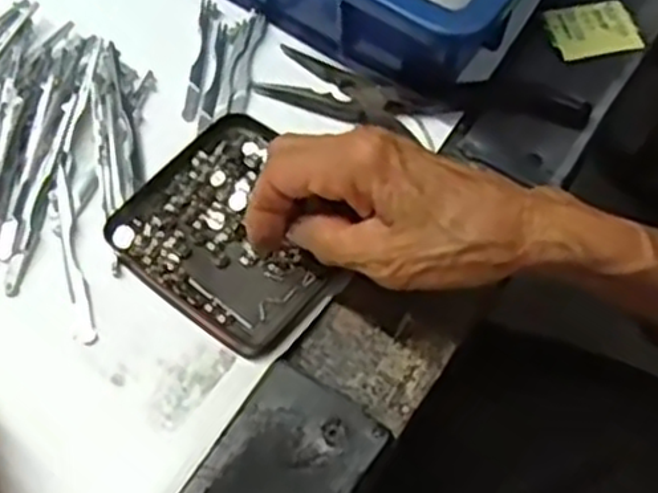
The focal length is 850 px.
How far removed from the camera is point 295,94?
17.08 inches

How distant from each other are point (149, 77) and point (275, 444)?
0.211m

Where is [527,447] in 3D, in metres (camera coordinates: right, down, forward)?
(0.096, 0.098, 0.427)

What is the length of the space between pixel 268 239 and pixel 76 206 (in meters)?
0.101

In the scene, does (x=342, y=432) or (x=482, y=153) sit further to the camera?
(x=482, y=153)

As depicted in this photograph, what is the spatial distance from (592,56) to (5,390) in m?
0.333

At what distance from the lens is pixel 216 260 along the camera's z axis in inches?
15.33

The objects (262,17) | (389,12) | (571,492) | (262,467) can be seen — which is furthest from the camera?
(262,17)

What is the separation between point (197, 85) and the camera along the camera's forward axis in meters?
0.440

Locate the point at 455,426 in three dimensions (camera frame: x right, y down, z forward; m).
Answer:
(0.062, 0.089, 0.431)

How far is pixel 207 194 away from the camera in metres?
0.402

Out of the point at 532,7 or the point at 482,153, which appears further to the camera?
the point at 532,7

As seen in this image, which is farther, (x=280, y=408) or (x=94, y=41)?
(x=94, y=41)

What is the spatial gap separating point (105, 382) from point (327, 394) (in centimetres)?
9.5

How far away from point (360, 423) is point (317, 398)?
0.065ft

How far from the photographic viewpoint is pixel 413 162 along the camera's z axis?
326mm

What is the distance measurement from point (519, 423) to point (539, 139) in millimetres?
140

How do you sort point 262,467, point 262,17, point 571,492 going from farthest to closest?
1. point 262,17
2. point 571,492
3. point 262,467

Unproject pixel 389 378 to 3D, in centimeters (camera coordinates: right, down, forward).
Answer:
(2.5, 5.6, 36.5)

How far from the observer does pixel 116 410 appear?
1.151 feet

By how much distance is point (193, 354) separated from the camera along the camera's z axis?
0.366 m

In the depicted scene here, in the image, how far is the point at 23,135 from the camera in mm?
411

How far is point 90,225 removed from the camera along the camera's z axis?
39.4 cm
